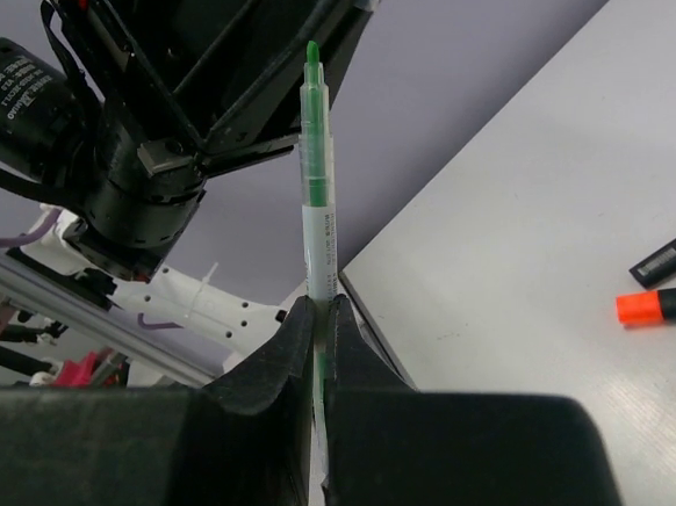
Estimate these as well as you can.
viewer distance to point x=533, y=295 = 47.3cm
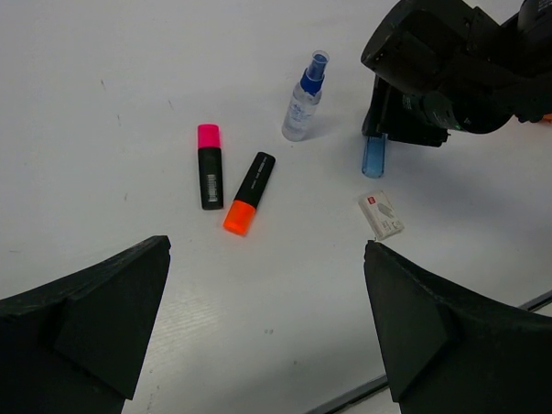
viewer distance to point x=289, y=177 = 43.6cm
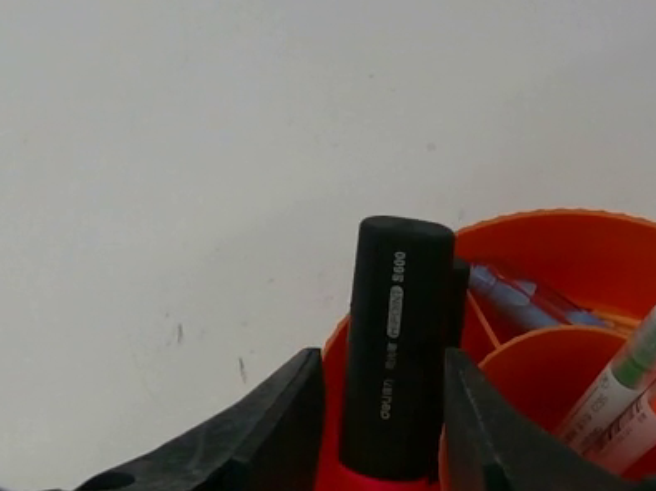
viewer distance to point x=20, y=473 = 30.0cm
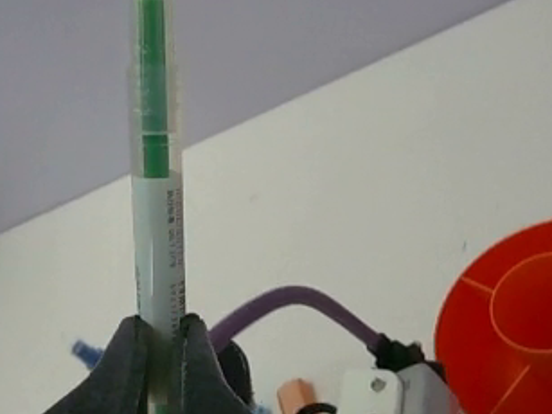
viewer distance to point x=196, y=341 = 12.7cm
